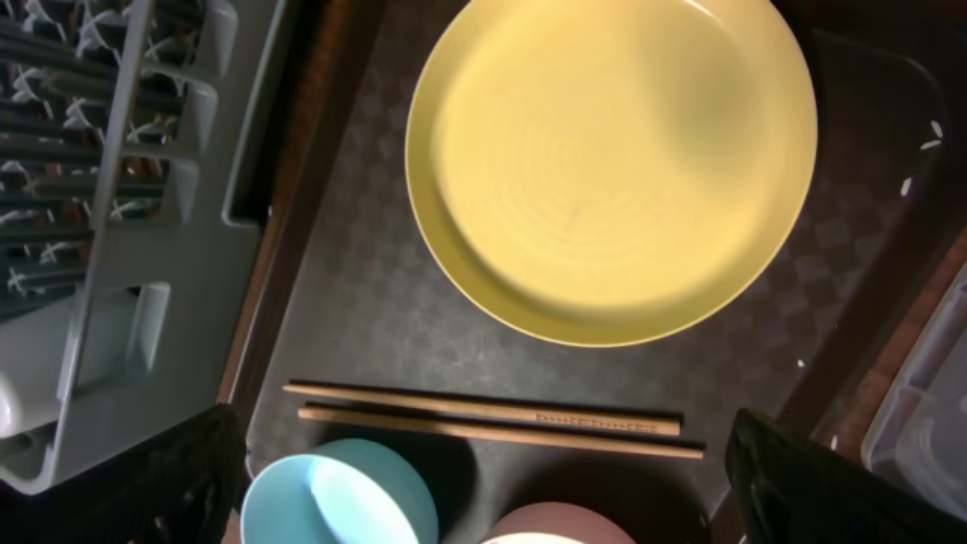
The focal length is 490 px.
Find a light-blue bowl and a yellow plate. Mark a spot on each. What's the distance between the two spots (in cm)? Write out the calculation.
Light-blue bowl: at (340, 493), depth ≈ 31.9 cm
Yellow plate: at (612, 126), depth ≈ 23.9 cm
Gap across the image ≈ 26.6 cm
Depth gap = 31.9 - 23.9 = 8.0 cm
Straight-line distance = √(gap across the image² + depth gap²) = √(26.6² + 8.0²) = 27.8 cm
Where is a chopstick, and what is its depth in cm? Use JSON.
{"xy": [420, 401], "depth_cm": 29.1}
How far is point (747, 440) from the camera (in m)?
0.088
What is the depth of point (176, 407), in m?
0.318
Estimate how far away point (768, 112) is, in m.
0.213
